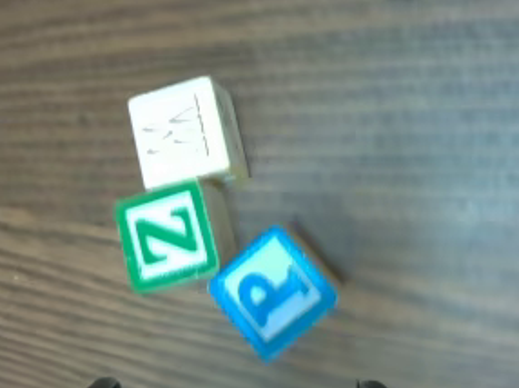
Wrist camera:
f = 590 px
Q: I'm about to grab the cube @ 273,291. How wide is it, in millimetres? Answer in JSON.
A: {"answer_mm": 32}
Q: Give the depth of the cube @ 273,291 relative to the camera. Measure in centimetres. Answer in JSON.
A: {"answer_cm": 17.7}
